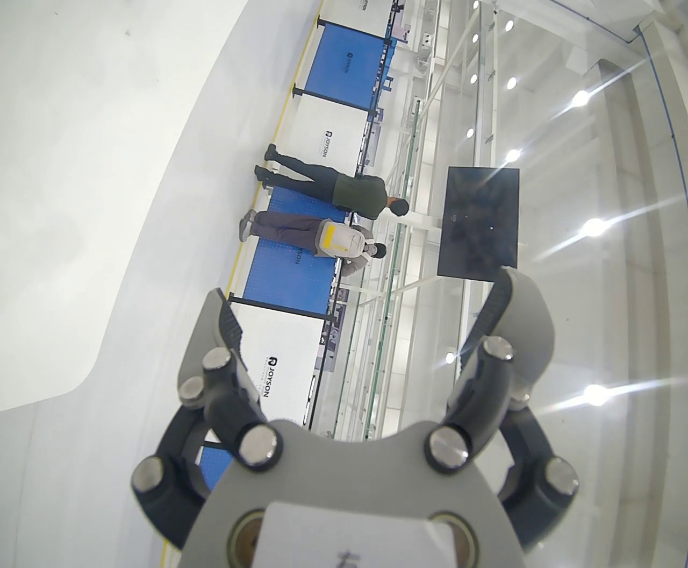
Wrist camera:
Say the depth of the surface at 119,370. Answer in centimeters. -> Roughly 128.8 centimeters.
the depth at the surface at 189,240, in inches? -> Roughly 70.6 inches.
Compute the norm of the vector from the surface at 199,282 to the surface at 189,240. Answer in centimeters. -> Roughly 44.5 centimeters.
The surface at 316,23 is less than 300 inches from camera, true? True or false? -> True.
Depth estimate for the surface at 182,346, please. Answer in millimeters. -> Roughly 1970 millimeters.
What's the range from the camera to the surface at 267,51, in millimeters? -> Roughly 2347 millimeters.
